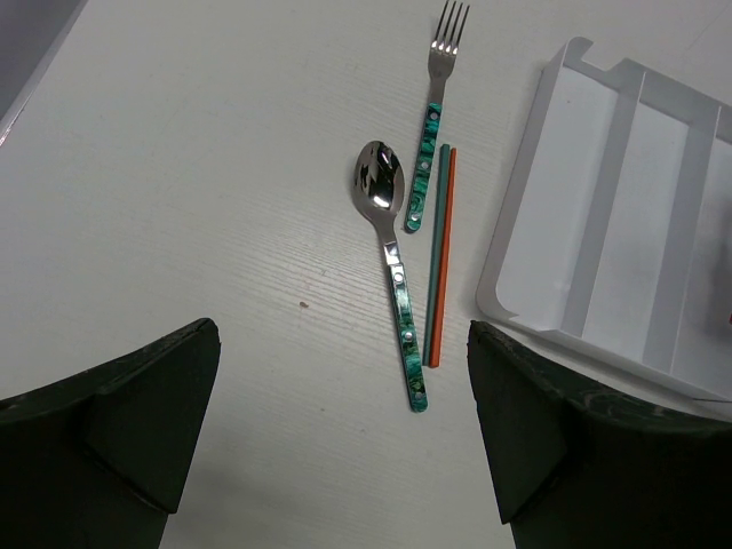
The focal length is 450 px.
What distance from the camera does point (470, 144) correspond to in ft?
1.302

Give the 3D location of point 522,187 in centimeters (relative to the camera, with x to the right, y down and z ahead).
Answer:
(13.9, -7.7, 37.7)

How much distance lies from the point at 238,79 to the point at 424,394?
29.6cm

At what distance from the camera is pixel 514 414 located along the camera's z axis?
103mm

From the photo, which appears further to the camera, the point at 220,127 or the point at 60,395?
the point at 220,127

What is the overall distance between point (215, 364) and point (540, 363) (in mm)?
98

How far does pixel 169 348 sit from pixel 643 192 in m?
0.447

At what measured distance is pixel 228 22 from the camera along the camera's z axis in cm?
37.9

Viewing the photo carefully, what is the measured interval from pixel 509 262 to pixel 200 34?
0.322 metres

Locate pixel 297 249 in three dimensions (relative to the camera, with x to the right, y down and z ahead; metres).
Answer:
(-0.047, -0.023, 0.353)

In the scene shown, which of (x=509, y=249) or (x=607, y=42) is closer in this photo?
(x=509, y=249)

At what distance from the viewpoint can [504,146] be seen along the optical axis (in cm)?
40.3

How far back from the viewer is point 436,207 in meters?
0.379

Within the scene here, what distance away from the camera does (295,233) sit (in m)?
0.355

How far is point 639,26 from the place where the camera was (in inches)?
17.93

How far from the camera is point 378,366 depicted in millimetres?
347

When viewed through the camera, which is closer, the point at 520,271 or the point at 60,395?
the point at 60,395
